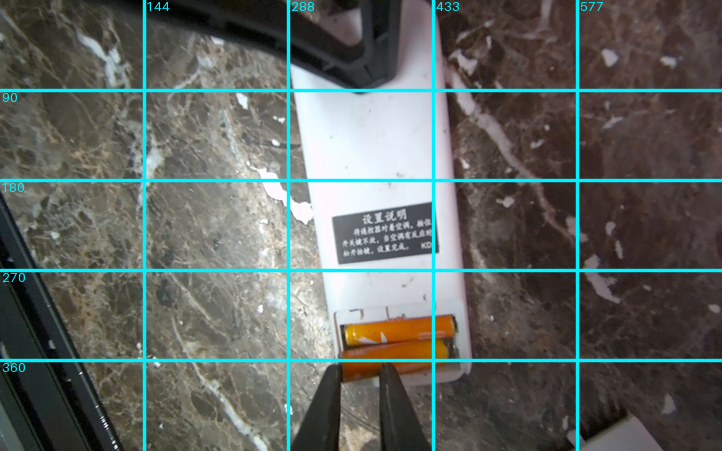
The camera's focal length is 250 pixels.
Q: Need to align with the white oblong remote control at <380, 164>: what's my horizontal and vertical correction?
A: 0.9 centimetres to the right, 6.8 centimetres up
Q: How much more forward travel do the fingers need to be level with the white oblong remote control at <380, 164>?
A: 2.9 centimetres
